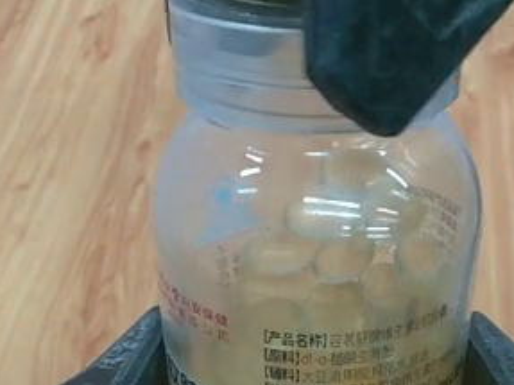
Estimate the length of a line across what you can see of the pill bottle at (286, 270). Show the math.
Physical size ≈ 4.5 cm
Edges: (159, 262), (472, 283)
Size in pixels = sqrt((472 - 159)^2 + (283 - 262)^2) = 314 px
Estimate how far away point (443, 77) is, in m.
0.08
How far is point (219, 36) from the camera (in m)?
0.09
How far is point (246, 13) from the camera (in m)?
0.09
